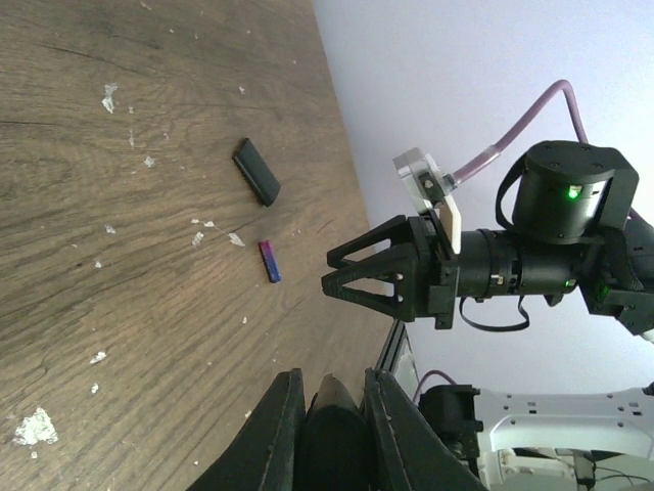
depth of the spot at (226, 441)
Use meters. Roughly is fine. 0.30 m
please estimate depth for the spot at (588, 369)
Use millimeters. 763 mm
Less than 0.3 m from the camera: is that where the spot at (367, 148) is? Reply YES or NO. NO
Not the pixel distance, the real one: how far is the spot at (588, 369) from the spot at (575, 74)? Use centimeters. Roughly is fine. 54 cm
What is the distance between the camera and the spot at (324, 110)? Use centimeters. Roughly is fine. 63 cm
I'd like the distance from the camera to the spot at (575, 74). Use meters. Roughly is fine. 0.63 m
